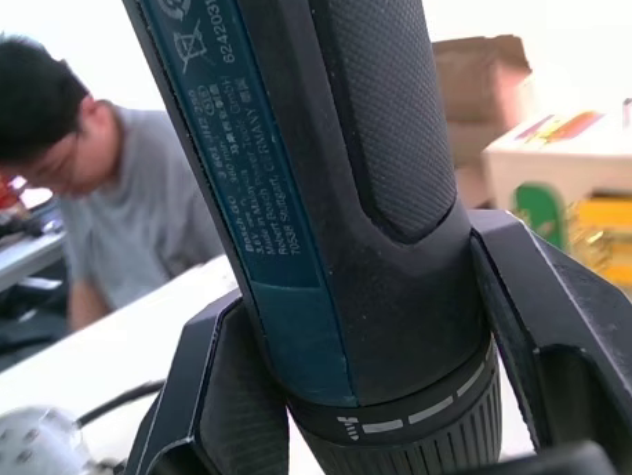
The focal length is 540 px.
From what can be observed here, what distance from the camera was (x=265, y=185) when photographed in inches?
2.48

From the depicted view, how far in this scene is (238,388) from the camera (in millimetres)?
74

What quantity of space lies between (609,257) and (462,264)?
356mm

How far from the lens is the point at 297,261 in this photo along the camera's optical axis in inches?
2.61

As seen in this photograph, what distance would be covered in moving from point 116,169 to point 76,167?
6.8 centimetres

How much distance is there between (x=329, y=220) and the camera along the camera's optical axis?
6.4 centimetres

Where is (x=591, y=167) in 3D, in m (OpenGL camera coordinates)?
(0.188, 0.047, -0.361)

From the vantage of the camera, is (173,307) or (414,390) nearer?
(414,390)

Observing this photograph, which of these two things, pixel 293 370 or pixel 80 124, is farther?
pixel 80 124

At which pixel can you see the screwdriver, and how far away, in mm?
(300, 118), 59 mm

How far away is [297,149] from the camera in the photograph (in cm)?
6.1

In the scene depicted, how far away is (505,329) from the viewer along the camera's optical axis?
65 millimetres

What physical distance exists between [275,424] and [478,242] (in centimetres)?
4.1

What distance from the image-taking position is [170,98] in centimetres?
6.3

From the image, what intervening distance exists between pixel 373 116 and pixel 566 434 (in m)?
0.042

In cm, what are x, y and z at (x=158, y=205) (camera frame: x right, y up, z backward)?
(-26.9, 5.5, -92.4)

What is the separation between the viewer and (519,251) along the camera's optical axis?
0.071 metres

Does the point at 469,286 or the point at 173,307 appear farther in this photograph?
the point at 173,307
